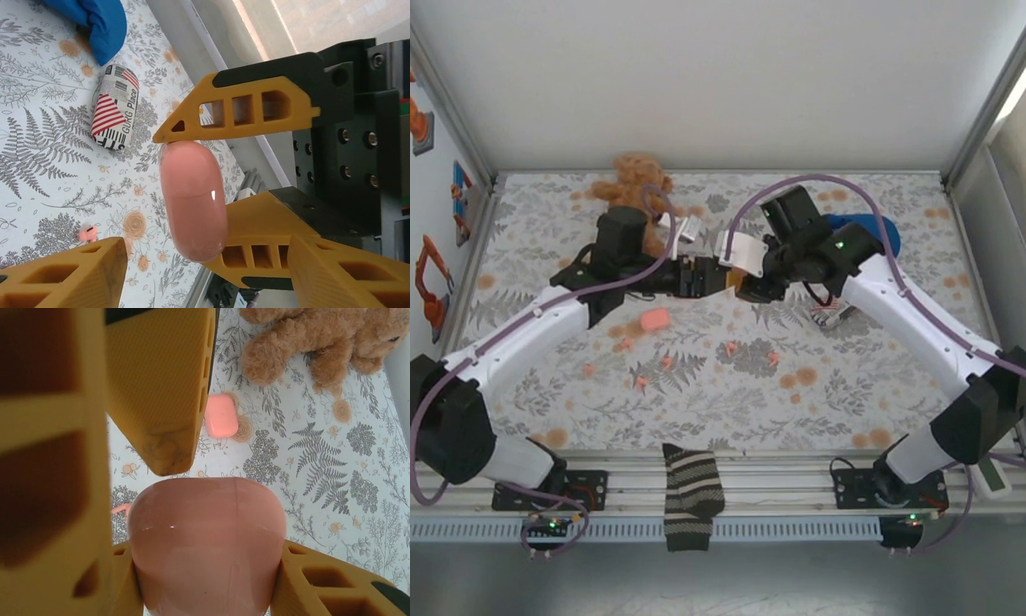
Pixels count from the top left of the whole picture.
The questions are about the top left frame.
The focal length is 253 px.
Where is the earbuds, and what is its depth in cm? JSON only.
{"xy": [86, 233], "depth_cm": 29.9}
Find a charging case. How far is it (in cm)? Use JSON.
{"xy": [192, 198], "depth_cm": 8.0}
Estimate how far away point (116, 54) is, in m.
0.460
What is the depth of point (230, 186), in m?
0.628
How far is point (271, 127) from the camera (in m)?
0.092
